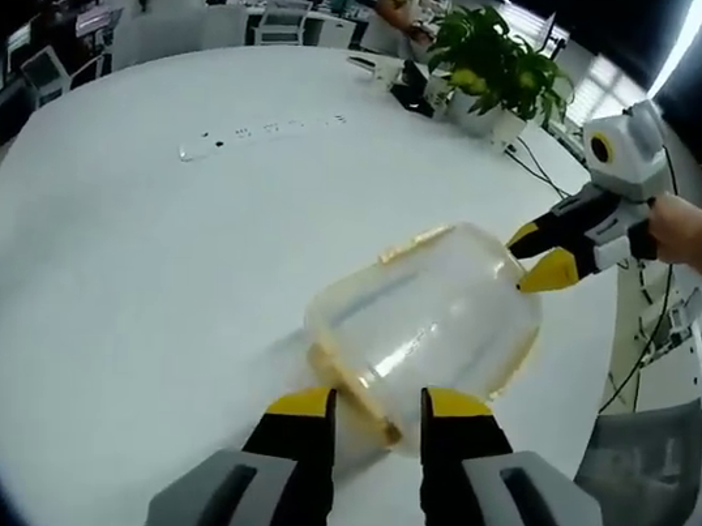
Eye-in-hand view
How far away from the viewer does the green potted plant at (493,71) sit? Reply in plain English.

Around 44.7 cm.

